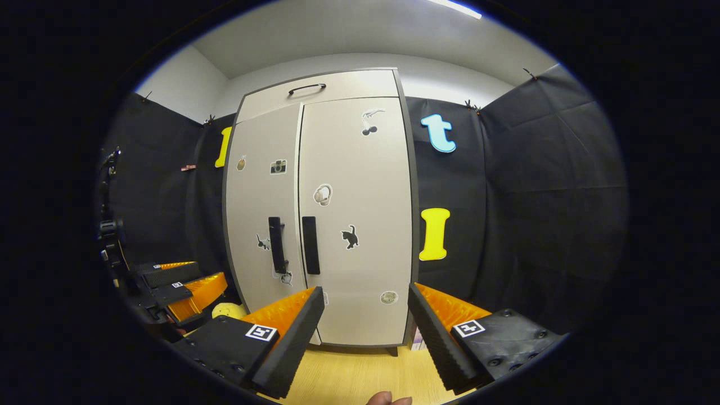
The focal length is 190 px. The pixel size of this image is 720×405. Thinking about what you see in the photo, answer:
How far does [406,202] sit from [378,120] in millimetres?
230

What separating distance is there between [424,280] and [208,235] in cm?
113.0

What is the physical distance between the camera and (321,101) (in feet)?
1.308

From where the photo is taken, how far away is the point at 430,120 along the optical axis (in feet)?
2.931

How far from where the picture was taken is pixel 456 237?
0.830 m

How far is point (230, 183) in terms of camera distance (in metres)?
0.404

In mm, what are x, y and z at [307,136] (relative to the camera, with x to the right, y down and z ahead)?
(-127, -192, 390)

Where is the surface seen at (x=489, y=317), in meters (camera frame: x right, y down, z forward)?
(0.070, 0.068, 0.060)

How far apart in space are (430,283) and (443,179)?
0.610 metres

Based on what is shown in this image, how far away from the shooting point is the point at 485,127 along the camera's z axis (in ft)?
2.765

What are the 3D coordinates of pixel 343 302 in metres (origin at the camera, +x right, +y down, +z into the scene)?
(-0.041, 0.261, 0.380)

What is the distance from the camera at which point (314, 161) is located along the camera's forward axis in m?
0.387

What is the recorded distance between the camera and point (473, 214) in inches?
33.28

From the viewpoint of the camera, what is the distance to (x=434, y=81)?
3.205 ft

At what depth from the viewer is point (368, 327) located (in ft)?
1.240

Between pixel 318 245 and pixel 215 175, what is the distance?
778mm

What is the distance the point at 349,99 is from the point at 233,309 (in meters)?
1.010

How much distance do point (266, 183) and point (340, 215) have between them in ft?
0.667
